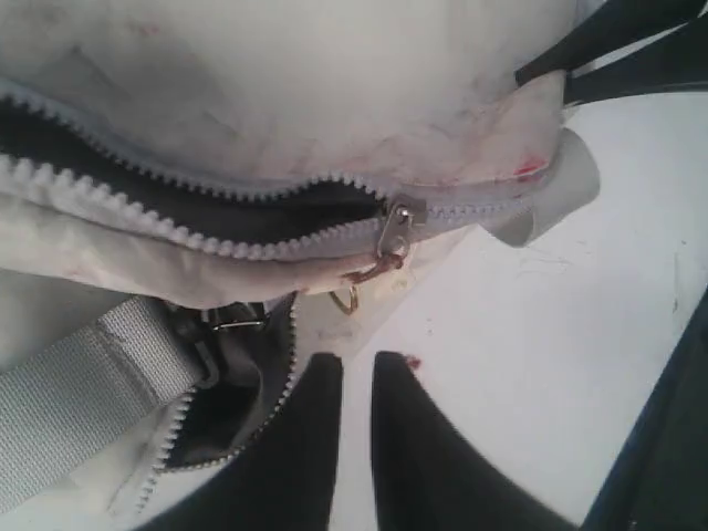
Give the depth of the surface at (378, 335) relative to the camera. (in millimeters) Approximately 324 mm.
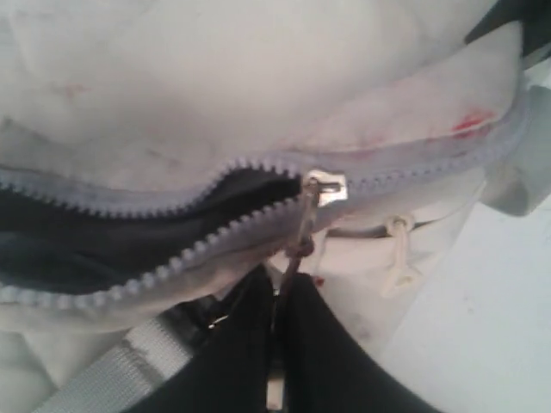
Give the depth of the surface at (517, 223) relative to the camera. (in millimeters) Approximately 302 mm.
